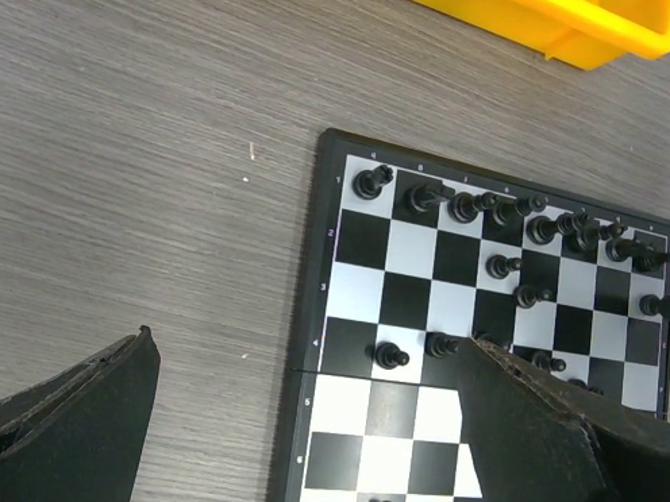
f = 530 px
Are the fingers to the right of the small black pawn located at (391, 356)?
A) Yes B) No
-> B
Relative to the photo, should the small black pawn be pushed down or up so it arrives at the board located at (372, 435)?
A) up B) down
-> B
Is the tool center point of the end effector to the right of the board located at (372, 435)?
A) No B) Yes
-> A
